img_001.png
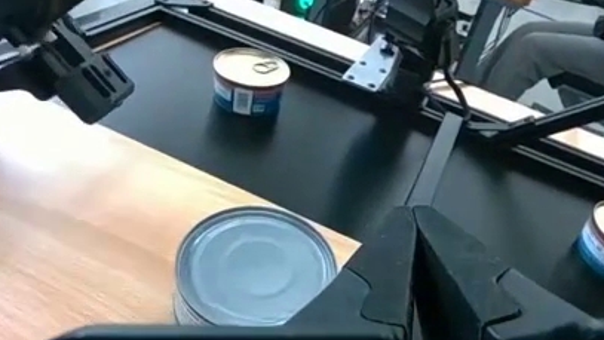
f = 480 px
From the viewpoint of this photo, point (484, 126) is 24.0 inches away.
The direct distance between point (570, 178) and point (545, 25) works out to 65.1 inches.
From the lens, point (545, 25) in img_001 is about 76.0 inches away.
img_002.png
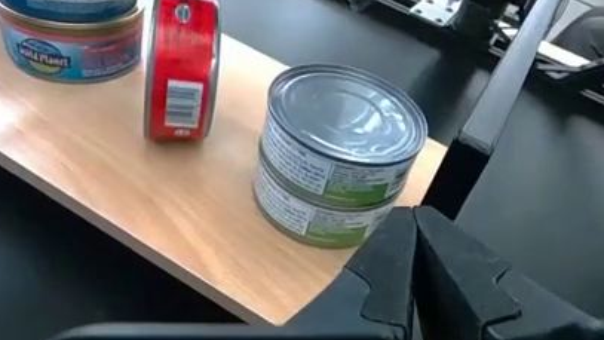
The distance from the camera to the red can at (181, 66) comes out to 9.8 inches.
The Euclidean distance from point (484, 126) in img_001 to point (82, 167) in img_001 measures 18.3 inches.
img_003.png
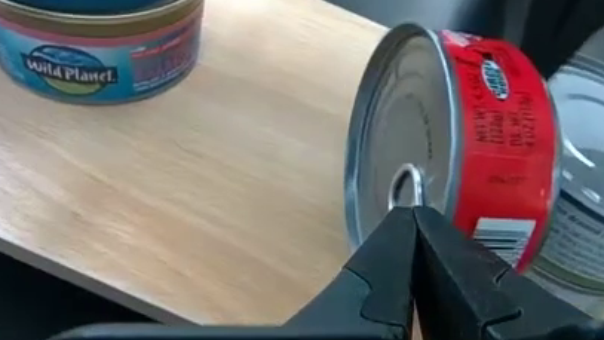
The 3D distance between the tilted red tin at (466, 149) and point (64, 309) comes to 5.2 inches.
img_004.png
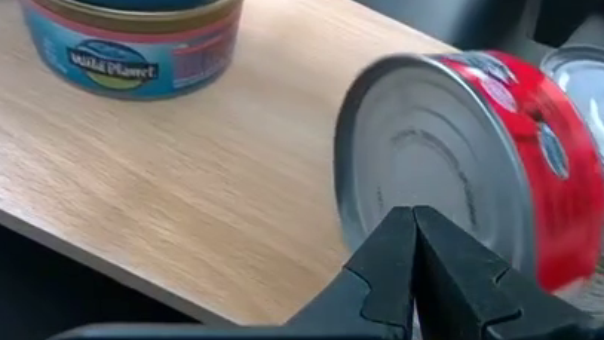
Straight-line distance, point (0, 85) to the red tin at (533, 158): 7.2 inches.
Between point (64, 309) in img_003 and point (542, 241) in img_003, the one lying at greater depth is point (64, 309) in img_003.
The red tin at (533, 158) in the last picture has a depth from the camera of 3.8 inches.
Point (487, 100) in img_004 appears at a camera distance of 4.1 inches.
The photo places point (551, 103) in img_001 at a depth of 78.2 inches.
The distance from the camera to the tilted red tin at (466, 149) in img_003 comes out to 4.0 inches.
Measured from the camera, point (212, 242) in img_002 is 9.8 inches away.
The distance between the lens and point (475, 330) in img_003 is 2.3 inches.
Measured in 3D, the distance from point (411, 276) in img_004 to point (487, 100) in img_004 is 2.0 inches.
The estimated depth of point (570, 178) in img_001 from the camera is 22.8 inches.
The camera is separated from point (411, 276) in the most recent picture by 2.8 inches.
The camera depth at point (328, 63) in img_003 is 9.4 inches.
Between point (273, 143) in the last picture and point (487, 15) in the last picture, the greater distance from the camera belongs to point (487, 15) in the last picture.
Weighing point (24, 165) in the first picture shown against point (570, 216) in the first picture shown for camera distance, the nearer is point (24, 165) in the first picture shown.
